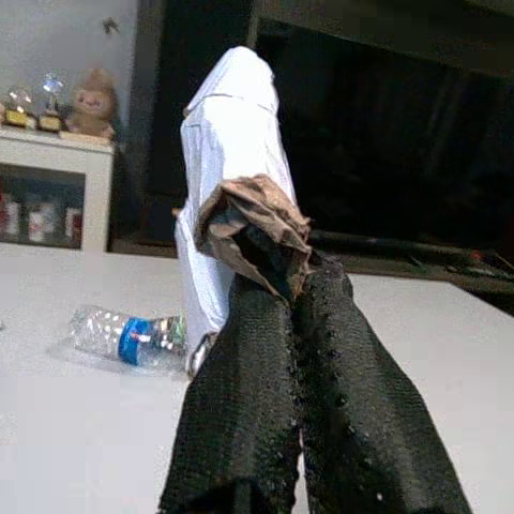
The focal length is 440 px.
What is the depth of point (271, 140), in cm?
12.4
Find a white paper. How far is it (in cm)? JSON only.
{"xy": [229, 129], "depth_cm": 11.8}
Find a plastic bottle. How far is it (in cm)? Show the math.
Location: (151, 343)
Endpoints: (125, 361), (130, 316)
Apparent span = √((130 - 125)² + (361 - 316)²) = 45 px
Actual span ≈ 4.3 cm
Depth = focal length · actual span / apparent span = 440 · 4.3 / 45 = 42.0 cm
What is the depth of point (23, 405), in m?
0.36
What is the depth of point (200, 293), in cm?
10.5
